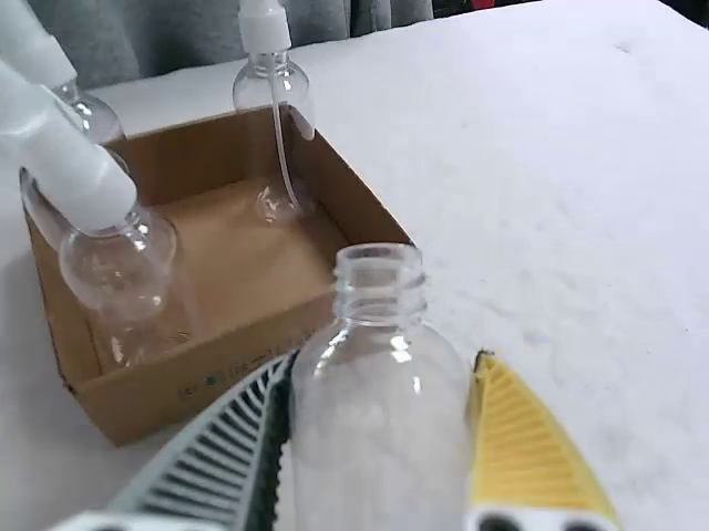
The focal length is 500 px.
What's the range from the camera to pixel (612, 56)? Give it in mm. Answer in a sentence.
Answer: Seen from the camera, pixel (612, 56) lies at a depth of 455 mm.
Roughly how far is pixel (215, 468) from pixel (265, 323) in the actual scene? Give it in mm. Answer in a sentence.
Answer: A straight line from pixel (215, 468) to pixel (265, 323) would be 130 mm long.
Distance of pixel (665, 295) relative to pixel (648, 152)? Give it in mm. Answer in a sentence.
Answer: Taking depth into account, pixel (648, 152) and pixel (665, 295) are 138 mm apart.
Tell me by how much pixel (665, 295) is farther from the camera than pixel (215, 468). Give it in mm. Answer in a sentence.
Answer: Seen from the camera, pixel (665, 295) lies further off than pixel (215, 468) by about 191 mm.
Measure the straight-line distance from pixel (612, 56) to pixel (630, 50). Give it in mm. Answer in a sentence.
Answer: In the real scene, pixel (612, 56) and pixel (630, 50) are separated by 26 mm, point to point.
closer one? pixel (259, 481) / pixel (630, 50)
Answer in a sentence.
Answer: Comparing pixel (259, 481) with pixel (630, 50), the nearer to the camera is pixel (259, 481).
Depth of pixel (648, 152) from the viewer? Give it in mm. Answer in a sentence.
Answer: The depth of pixel (648, 152) is 362 mm.
